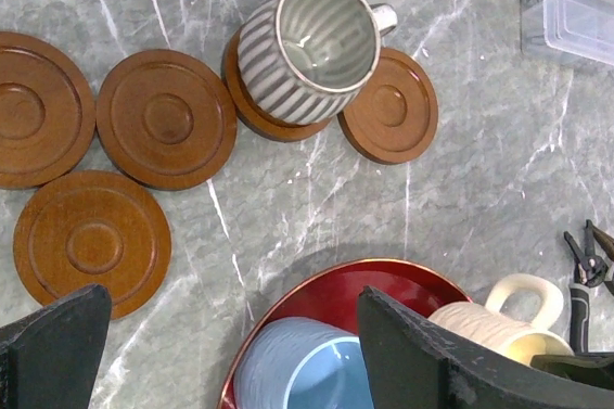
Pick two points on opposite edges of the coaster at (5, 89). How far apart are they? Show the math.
True size ~ 10.8 cm
Edges: (7, 33), (7, 188)
Apparent size = 188 - 33 = 155 px
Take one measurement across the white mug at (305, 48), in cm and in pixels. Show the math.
True size ~ 9.6 cm
Edges: (249, 18), (366, 81)
Apparent size = sqrt((366 - 249)**2 + (81 - 18)**2) = 133 px
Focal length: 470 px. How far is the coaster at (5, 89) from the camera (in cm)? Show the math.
Depth = focal length * true size / apparent size = 470 * 10.8 / 155 = 32.7 cm
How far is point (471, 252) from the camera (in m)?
0.47
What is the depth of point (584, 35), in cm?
49.2
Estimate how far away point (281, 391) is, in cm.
30.1
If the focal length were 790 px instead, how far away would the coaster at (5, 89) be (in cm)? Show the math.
Depth = focal length * true size / apparent size = 790 * 10.8 / 155 = 55.0 cm
